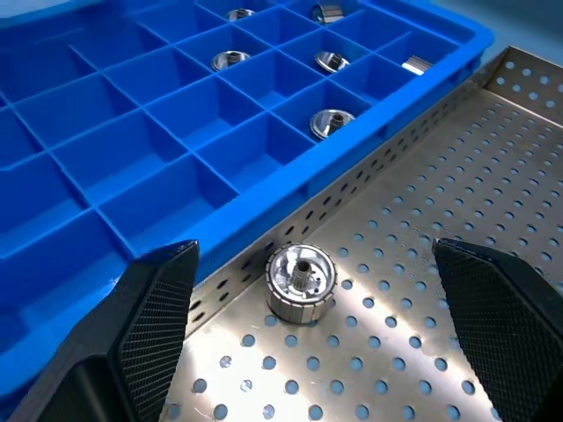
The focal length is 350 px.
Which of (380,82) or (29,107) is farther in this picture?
(380,82)

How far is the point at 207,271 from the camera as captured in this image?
0.157m

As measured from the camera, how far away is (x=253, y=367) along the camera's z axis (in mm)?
180

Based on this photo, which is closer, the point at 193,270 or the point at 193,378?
the point at 193,270

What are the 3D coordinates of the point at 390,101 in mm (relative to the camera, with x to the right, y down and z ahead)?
(73, -71, 222)

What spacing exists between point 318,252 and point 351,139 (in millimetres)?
66

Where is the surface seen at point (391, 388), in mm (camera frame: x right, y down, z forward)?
(60, 91, 179)

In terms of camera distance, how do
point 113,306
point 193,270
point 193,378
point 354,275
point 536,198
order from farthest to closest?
point 536,198 → point 354,275 → point 193,378 → point 193,270 → point 113,306

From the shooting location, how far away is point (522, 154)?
292 mm

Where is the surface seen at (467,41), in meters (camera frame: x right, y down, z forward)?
(0.161, -0.144, 0.289)

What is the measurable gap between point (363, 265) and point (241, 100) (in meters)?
0.139

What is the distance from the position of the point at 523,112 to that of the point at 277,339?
0.316 meters

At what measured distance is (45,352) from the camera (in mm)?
114

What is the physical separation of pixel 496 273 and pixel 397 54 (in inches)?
11.10

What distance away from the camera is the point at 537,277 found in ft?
0.232

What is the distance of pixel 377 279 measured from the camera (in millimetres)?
215

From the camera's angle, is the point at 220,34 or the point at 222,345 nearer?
the point at 222,345

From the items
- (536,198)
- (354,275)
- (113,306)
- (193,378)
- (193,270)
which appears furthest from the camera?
(536,198)

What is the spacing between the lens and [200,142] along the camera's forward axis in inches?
10.23

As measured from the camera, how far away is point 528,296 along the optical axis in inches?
2.58

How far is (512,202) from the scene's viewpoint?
0.853ft

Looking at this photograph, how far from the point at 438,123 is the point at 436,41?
72mm

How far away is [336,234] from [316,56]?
0.164 metres
